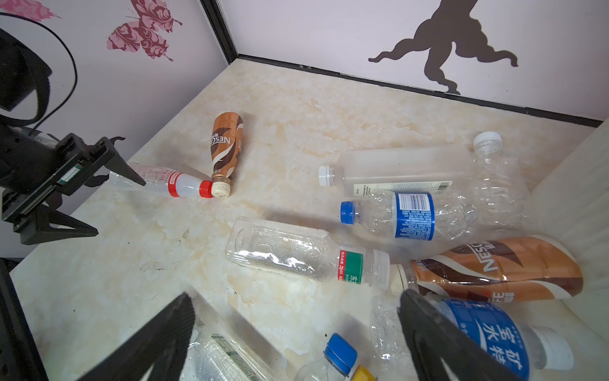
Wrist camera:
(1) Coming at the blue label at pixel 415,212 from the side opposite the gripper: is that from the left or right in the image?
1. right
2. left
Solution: 1. right
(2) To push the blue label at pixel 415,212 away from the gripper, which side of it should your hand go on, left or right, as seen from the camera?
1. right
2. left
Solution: 2. left
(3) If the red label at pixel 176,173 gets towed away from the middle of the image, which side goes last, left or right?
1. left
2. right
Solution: 2. right
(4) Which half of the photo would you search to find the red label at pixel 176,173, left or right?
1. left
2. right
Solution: 1. left
